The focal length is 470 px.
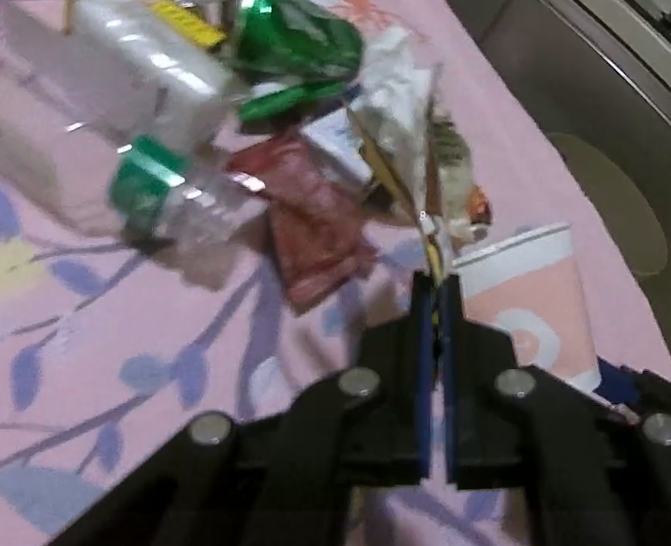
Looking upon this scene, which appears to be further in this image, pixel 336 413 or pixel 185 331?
pixel 185 331

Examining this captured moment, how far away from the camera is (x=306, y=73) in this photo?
0.865 feet

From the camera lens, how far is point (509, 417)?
0.078 meters

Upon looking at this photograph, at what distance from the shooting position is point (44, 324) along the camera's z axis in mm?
184

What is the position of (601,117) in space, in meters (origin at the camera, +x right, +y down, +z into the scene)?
(0.403, -0.230, 0.611)

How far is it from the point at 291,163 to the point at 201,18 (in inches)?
4.13

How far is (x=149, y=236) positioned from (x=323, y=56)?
0.149 meters

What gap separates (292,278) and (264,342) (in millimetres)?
34

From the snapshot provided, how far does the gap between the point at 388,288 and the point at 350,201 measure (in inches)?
2.38

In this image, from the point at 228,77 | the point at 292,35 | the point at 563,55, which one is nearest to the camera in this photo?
the point at 228,77

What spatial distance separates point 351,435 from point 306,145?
173 mm

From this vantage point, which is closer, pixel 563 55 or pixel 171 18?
pixel 171 18

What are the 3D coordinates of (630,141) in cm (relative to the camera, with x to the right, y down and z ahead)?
(44.2, -18.8, 59.3)

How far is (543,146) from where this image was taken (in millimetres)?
400

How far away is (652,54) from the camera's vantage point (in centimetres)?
50.3

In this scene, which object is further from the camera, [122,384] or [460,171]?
[460,171]

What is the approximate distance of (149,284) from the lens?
215 mm

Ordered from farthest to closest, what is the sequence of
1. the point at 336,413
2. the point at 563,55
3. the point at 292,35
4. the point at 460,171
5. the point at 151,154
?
1. the point at 563,55
2. the point at 460,171
3. the point at 292,35
4. the point at 151,154
5. the point at 336,413

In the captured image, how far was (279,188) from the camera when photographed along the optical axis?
0.210m

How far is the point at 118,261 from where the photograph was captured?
213 millimetres

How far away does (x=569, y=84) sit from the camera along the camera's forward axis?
625 millimetres

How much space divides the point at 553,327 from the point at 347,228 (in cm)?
11.2

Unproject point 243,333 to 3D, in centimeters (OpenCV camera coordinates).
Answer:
(-4.4, 3.0, 22.4)
